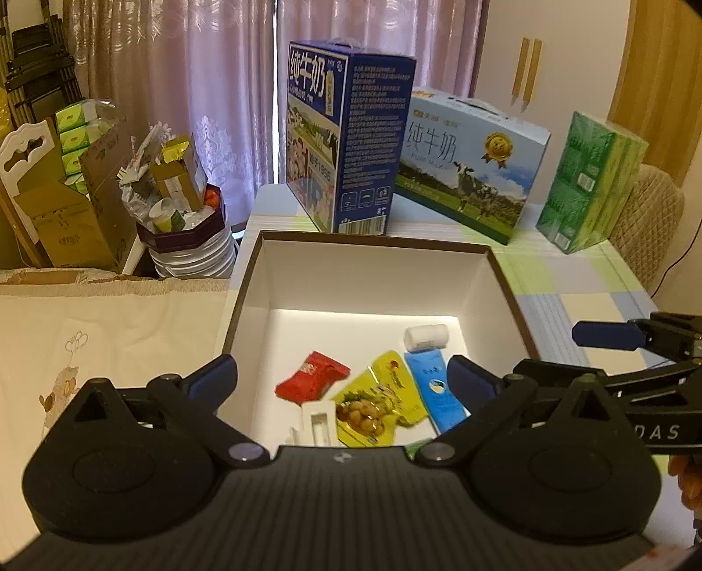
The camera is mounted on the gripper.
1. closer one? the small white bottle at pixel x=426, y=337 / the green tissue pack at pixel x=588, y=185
the small white bottle
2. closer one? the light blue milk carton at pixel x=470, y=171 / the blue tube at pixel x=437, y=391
the blue tube
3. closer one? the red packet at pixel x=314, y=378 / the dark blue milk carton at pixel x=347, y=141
the red packet
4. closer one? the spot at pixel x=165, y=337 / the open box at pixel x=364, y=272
the open box at pixel x=364, y=272
